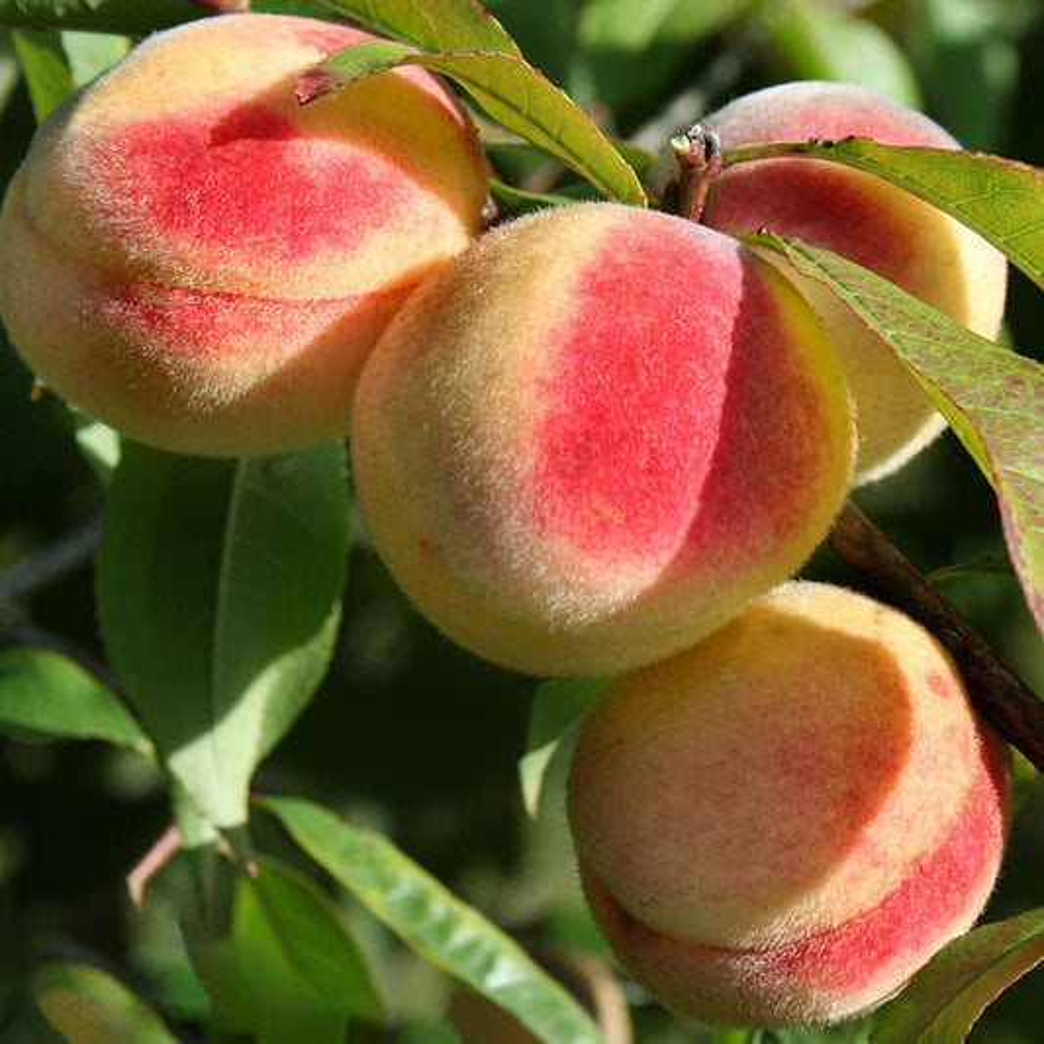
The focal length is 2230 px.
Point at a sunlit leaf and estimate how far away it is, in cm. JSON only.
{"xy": [220, 604], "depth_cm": 35.9}
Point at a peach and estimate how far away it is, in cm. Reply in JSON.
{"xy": [598, 439], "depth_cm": 26.0}
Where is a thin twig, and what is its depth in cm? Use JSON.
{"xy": [692, 171], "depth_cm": 29.3}
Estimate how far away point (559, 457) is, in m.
0.260
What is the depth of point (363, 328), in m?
0.283
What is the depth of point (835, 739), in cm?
28.7
